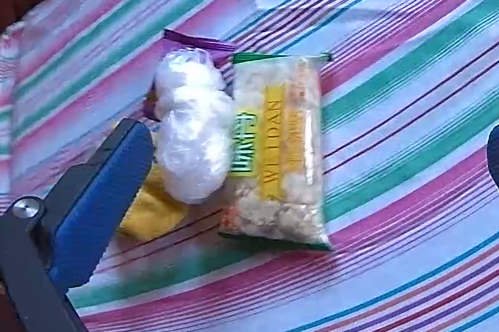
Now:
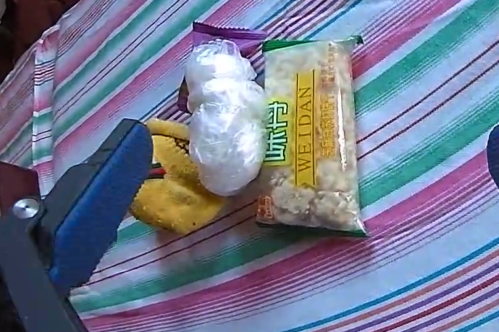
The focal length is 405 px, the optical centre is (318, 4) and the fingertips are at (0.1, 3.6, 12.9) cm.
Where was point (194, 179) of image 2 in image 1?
[158, 186]
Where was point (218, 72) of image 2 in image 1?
[189, 80]
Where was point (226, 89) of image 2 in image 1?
[197, 97]
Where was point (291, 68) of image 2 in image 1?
[261, 82]
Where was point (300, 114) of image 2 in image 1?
[268, 126]
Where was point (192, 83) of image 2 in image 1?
[162, 90]
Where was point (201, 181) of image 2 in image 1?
[165, 188]
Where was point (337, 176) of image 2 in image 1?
[303, 190]
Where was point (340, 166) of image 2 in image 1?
[306, 179]
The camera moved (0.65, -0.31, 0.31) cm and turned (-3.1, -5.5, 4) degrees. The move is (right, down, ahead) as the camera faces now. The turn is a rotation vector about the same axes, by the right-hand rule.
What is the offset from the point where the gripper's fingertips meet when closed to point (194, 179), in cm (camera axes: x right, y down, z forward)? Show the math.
Same point in image 1: (158, 186)
Lens distortion: too large to triangulate
Depth by eye ≈ 19.5 cm
Right of the camera ≈ -6.6 cm
Down from the camera ≈ 9.3 cm
Offset = (right, down, depth) - fingertips = (-6.6, 9.3, 19.5) - (0.1, 3.6, 12.9) = (-6.7, 5.7, 6.6) cm
Would closing now pinch that exact spot? no
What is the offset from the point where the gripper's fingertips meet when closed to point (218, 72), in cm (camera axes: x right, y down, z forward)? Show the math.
Same point in image 1: (189, 80)
Lens distortion: too large to triangulate
Depth by eye ≈ 19.3 cm
Right of the camera = (x - centre x) × depth / focal length = (218 - 318) × 19.3 / 405 = -4.8 cm
Down from the camera = (y - centre y) × depth / focal length = (72 - 4) × 19.3 / 405 = 3.2 cm
Offset = (right, down, depth) - fingertips = (-4.8, 3.2, 19.3) - (0.1, 3.6, 12.9) = (-4.9, -0.4, 6.4) cm
Would closing now pinch that exact spot? no
